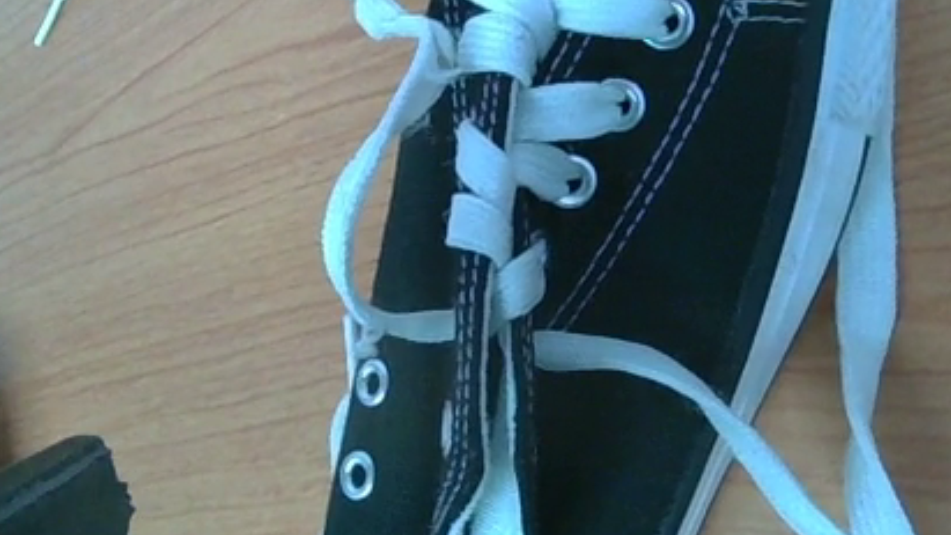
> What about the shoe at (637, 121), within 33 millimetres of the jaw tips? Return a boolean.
false
